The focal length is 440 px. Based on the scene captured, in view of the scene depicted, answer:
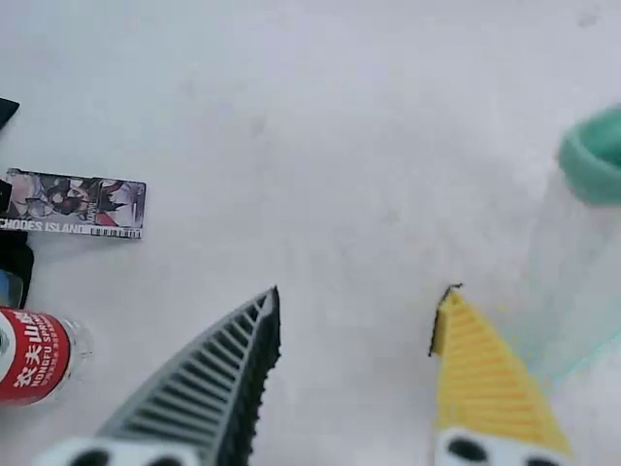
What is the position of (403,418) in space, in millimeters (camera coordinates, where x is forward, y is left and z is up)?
(284, -60, -120)

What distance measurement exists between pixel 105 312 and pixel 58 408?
0.08 meters

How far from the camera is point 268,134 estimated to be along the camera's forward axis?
1.229 ft

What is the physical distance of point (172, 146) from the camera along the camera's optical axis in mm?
392

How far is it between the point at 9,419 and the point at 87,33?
1.231 ft

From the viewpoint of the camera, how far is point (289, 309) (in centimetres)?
32.2

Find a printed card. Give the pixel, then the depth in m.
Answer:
[73,205], 0.364 m

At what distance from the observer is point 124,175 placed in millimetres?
393

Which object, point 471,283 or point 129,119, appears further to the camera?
point 129,119

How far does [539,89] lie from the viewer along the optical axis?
32.9cm

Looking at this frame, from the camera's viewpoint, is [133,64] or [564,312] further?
[133,64]

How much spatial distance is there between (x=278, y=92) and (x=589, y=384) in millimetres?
316

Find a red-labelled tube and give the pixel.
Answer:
[35, 354]

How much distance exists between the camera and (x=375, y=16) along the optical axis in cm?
37.9

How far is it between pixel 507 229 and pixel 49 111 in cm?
43.5

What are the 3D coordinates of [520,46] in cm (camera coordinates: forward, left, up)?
(34.2, -16.3, 14.5)

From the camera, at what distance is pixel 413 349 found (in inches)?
11.63

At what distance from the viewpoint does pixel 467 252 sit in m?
0.31
